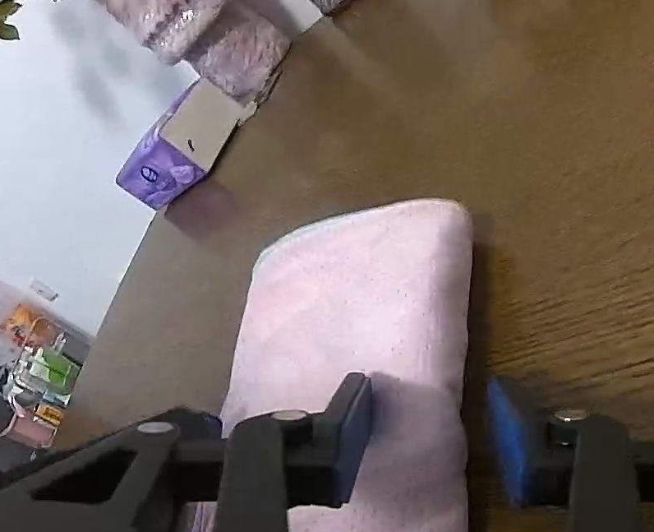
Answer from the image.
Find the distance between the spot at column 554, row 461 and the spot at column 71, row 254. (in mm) ~1538 mm
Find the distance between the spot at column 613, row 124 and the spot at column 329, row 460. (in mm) ~170 mm
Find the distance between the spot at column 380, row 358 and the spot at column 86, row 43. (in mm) ~897 mm
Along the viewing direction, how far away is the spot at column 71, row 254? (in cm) ~146.5 cm
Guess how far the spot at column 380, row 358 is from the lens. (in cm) ~16.5 cm
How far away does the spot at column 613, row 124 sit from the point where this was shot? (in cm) ~20.3 cm
